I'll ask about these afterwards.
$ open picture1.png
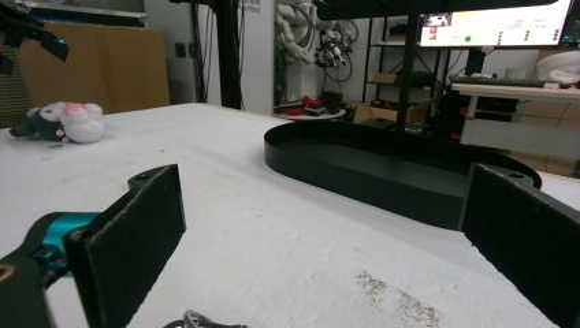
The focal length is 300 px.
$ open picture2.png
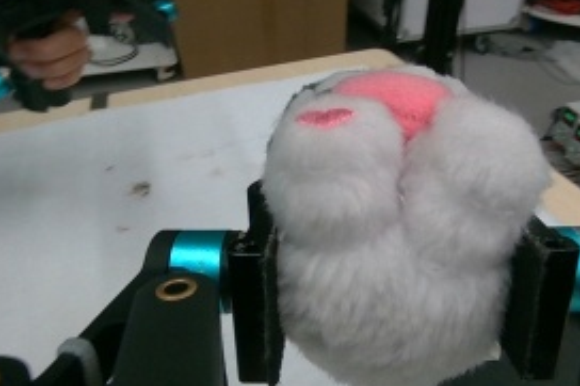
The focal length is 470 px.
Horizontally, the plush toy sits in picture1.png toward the left.
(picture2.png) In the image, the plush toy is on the right.
